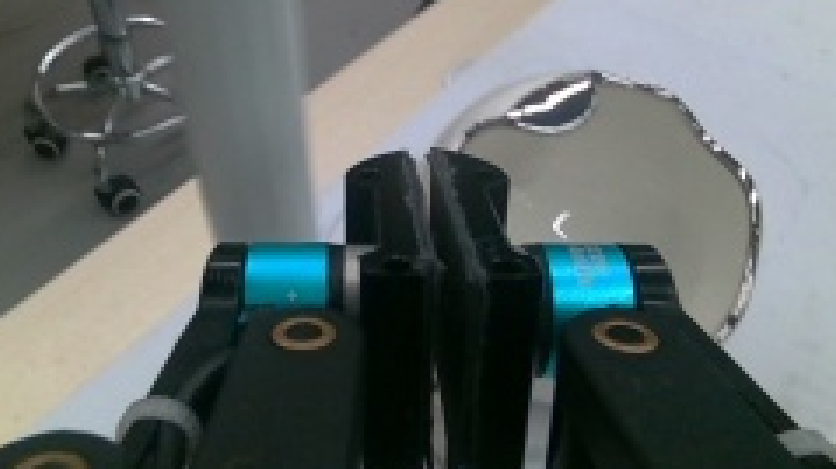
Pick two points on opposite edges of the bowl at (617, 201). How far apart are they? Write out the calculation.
True span: about 12.2 cm
Edges: (468, 108), (756, 245)
Span in the image = sqrt((756 - 468)^2 + (245 - 108)^2) = 319 px
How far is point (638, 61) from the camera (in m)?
0.491
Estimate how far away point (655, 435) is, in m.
0.060
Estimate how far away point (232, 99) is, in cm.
11.4
